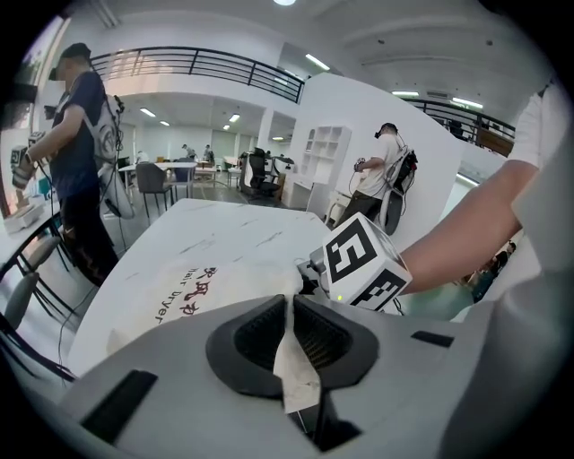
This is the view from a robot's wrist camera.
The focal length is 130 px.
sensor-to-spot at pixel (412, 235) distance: 5.2 feet
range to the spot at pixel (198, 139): 14.6 feet
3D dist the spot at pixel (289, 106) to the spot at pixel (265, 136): 4.0 feet
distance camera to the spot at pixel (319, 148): 8.8 feet
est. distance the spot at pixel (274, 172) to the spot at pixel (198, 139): 13.8 feet
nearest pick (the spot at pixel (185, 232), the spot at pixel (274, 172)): the spot at pixel (185, 232)
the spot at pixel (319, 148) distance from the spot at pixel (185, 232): 10.2 feet
